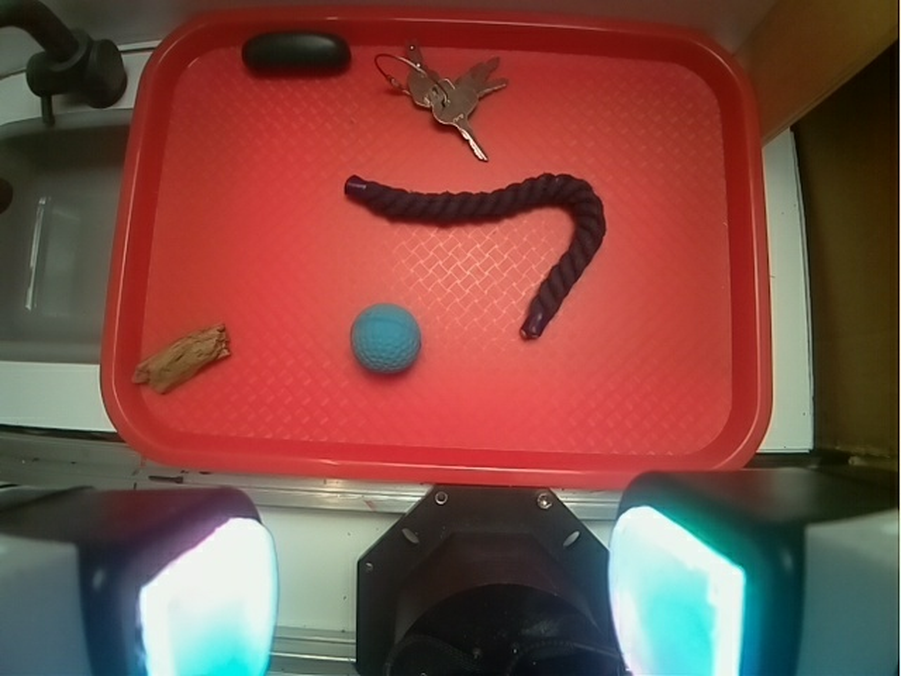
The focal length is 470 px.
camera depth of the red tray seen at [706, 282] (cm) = 30.2
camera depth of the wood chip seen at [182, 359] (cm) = 29.4
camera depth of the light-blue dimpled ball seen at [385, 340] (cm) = 27.7
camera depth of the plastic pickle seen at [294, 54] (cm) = 30.8
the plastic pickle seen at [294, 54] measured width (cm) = 2.9
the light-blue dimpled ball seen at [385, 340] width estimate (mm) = 43
